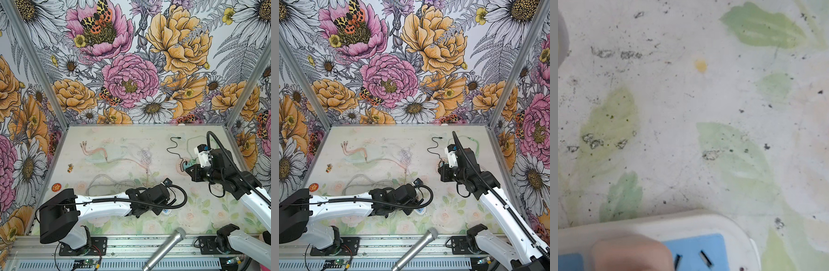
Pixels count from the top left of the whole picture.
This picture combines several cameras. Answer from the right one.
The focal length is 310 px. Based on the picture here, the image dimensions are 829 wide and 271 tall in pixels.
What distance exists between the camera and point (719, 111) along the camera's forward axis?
0.20 m

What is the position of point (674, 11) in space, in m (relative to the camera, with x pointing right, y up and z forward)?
(-0.014, 0.074, 0.203)

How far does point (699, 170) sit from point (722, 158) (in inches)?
0.60

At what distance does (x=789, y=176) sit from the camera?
200 millimetres

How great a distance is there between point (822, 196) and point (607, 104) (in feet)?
0.44

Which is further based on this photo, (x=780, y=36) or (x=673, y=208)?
(x=780, y=36)

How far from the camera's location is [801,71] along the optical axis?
215 mm

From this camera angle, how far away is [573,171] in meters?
0.17

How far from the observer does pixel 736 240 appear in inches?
6.00

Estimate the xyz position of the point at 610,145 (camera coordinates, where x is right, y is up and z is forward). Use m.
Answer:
(-0.049, -0.005, 0.178)

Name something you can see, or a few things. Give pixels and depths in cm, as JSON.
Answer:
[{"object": "dusty-pink square plastic plug", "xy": [628, 264], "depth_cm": 9.8}]

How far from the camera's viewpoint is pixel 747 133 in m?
0.20

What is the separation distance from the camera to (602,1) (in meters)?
0.19

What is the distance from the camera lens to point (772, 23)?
0.713 ft

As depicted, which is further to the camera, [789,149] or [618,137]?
[789,149]

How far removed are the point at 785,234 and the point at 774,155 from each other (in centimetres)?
4.1

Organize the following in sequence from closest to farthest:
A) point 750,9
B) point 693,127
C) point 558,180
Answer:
point 558,180 → point 693,127 → point 750,9

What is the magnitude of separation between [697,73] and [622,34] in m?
0.05
